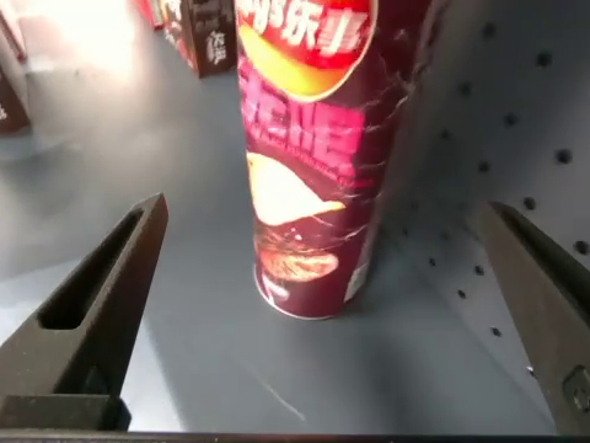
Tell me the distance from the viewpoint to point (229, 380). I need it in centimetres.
22.2 centimeters.
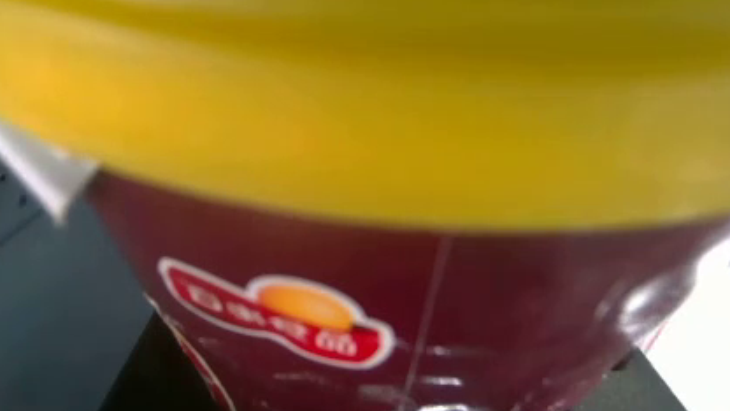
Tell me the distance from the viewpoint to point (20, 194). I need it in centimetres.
31.6 centimeters.
